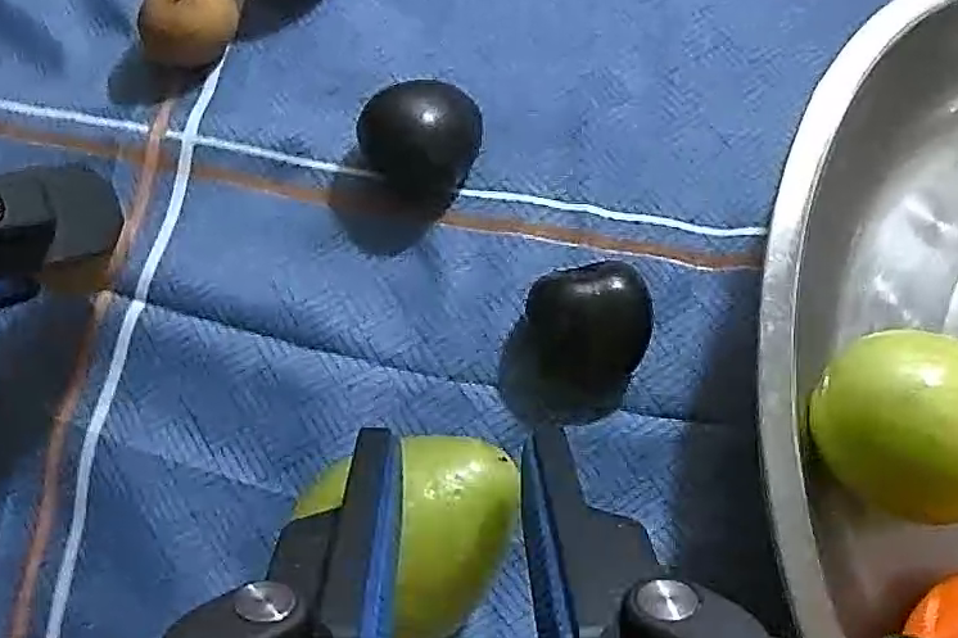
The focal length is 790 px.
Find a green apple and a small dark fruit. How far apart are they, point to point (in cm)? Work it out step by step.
Green apple: pixel (459, 489), depth: about 11.9 cm
Small dark fruit: pixel (587, 316), depth: about 15.5 cm
Gap in the image plane: about 3.5 cm
Depth gap = 15.5 - 11.9 = 3.6 cm
Distance = sqrt(gap in the image plane^2 + depth gap^2) = sqrt(3.5^2 + 3.6^2) = 5.0 cm
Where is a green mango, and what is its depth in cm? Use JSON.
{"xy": [916, 420], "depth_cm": 13.0}
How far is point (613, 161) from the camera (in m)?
0.185
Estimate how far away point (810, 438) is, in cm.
15.0
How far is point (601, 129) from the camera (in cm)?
18.8
